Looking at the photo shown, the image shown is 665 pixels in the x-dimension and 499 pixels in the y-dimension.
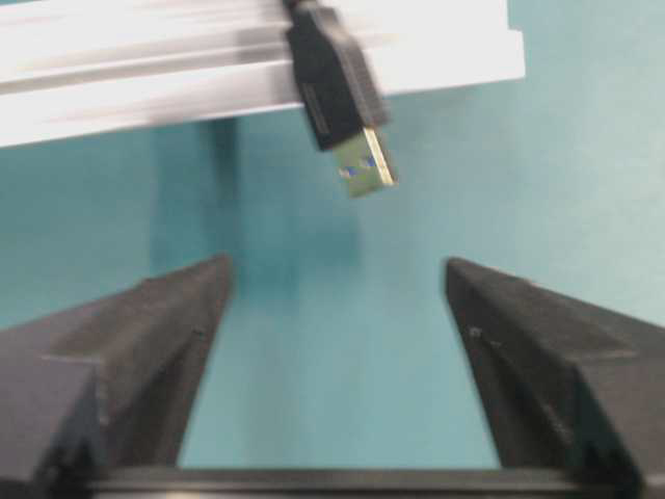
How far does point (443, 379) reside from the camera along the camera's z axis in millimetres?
198

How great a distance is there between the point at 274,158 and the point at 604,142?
0.09 meters

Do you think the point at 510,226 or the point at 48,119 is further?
the point at 510,226

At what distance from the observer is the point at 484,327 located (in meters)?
0.13

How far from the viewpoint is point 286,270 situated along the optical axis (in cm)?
18.6

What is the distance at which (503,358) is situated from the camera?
13.4 cm

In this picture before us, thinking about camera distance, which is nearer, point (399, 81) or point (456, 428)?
point (399, 81)

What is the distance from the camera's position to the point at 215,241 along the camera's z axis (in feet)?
0.60

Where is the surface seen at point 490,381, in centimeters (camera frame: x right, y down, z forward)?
(3.5, 2.8, 13.5)

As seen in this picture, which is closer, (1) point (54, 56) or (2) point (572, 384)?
(2) point (572, 384)

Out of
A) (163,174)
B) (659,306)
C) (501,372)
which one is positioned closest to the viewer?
(501,372)

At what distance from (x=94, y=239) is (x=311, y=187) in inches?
2.39

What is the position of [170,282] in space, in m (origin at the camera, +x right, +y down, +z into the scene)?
(-0.033, 0.008, 0.145)

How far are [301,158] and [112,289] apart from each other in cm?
6.4

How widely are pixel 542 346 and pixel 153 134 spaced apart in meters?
0.12

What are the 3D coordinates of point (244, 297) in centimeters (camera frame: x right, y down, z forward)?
(-2.2, 1.5, 18.7)

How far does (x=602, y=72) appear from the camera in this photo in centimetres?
18.3

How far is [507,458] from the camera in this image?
0.407 feet

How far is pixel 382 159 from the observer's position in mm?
133

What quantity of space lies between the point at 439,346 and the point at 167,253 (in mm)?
83

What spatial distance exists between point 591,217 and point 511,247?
0.03 meters

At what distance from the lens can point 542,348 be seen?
102 millimetres

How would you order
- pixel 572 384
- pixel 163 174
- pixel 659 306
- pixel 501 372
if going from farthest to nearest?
1. pixel 659 306
2. pixel 163 174
3. pixel 501 372
4. pixel 572 384
